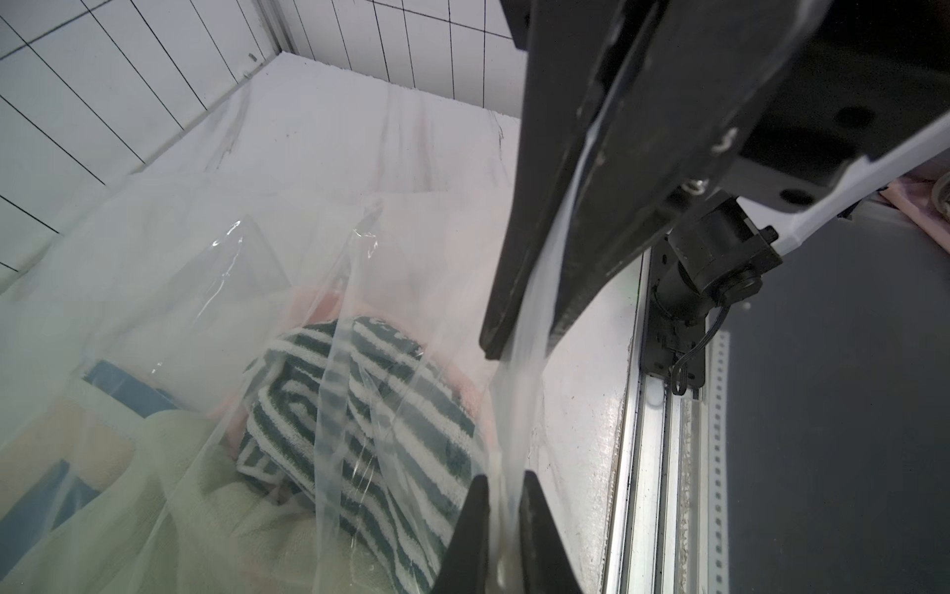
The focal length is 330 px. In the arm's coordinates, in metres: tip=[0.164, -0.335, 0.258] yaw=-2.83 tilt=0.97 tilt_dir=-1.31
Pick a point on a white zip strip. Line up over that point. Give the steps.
White zip strip: pixel (530, 318)
Where the gripper would land: (488, 485)
Error right in the image ≈ 0.008 m
Error up in the image ≈ 0.031 m
Image right, in the arm's axes = (cos(yaw), sin(yaw)) = (cos(-2.83), sin(-2.83)) = (-0.952, -0.307)
Image up, in the arm's axes = (-sin(yaw), cos(yaw)) = (0.307, -0.952)
Move = error right * image right + error up * image up = 0.008 * (-0.952, -0.307) + 0.031 * (0.307, -0.952) = (0.002, -0.032) m
New position = tip + move = (0.164, -0.335) + (0.002, -0.032) = (0.166, -0.367) m
Length of the move = sqrt(0.002^2 + (-0.032)^2) = 0.032 m
Lined up to begin with (within 0.02 m)? 0.032 >= 0.02, so no
